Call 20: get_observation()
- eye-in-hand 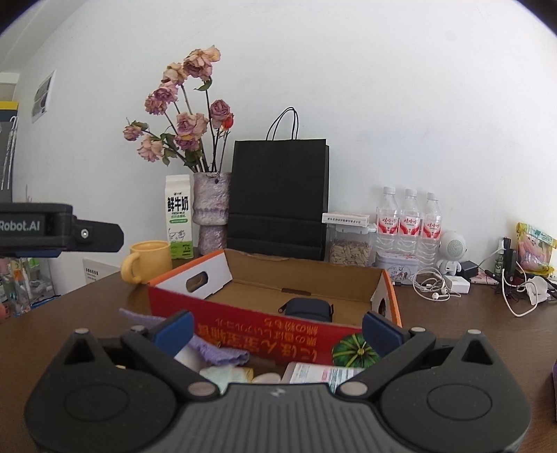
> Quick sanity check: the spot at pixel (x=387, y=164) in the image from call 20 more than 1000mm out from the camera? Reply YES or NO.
NO
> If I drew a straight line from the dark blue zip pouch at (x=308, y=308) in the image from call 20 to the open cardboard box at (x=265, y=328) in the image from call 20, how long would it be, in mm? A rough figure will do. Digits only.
111
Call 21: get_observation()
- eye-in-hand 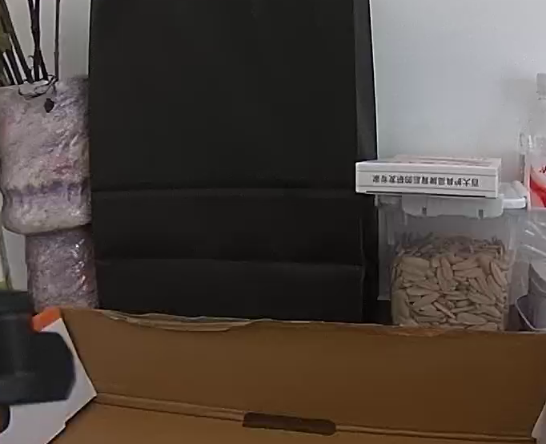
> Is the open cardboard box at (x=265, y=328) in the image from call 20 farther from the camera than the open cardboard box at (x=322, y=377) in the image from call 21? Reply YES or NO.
NO
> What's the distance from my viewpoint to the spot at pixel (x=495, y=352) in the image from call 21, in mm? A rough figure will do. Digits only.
302
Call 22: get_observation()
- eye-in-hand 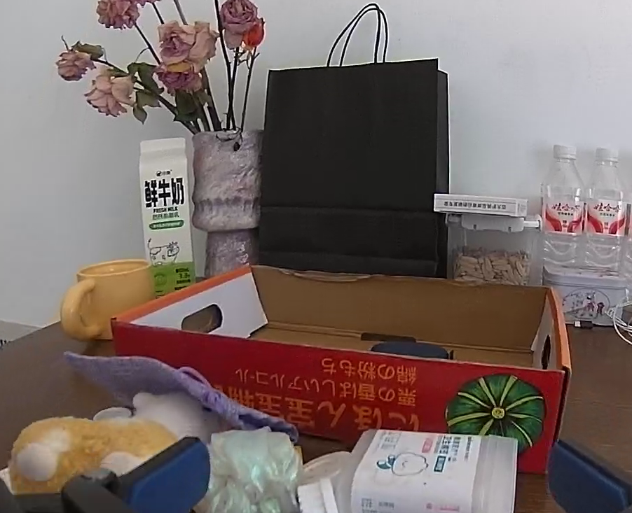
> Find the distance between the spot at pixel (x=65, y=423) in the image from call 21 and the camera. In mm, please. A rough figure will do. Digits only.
356
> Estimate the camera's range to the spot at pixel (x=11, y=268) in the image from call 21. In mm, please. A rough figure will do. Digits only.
612
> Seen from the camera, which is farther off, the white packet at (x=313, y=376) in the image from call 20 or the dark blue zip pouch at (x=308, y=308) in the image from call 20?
dark blue zip pouch
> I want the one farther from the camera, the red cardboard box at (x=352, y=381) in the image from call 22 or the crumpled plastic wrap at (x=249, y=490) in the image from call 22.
red cardboard box
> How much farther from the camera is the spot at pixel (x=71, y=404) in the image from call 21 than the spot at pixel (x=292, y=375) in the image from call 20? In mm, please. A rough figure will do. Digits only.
149
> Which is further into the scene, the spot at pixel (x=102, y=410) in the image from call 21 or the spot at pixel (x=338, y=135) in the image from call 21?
spot at pixel (x=338, y=135) in the image from call 21
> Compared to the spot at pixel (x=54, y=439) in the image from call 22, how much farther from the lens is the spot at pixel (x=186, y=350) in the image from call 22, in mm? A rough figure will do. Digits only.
130
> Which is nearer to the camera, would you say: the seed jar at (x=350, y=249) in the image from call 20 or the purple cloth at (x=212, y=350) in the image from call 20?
purple cloth
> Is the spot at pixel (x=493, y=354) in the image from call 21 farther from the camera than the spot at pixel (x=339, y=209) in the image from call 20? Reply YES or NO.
NO
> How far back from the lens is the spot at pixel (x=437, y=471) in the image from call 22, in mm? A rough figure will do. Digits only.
218
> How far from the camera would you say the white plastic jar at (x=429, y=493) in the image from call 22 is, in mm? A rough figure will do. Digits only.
207
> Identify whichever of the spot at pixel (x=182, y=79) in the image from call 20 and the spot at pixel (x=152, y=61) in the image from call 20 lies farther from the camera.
spot at pixel (x=152, y=61) in the image from call 20
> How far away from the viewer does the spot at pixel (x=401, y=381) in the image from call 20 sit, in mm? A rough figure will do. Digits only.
55
